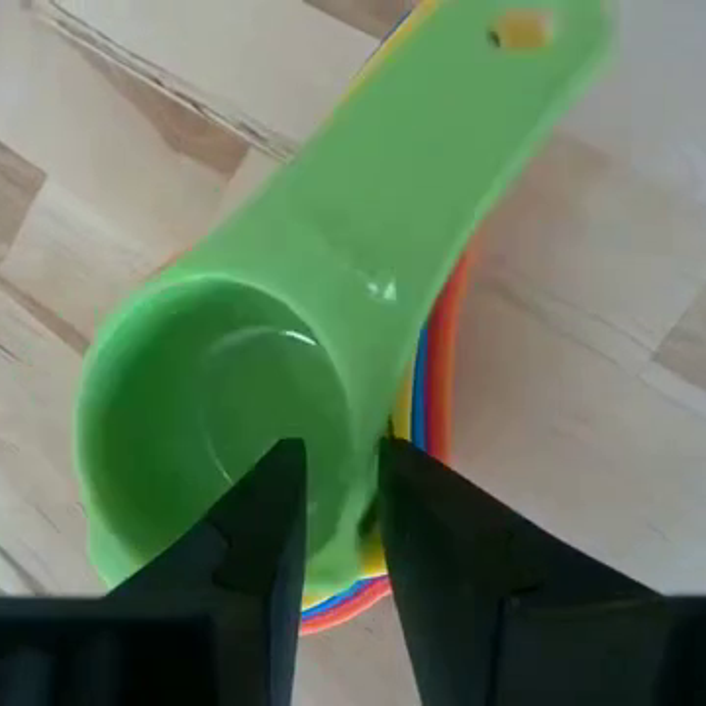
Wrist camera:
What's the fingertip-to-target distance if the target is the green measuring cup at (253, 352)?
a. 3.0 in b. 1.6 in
b
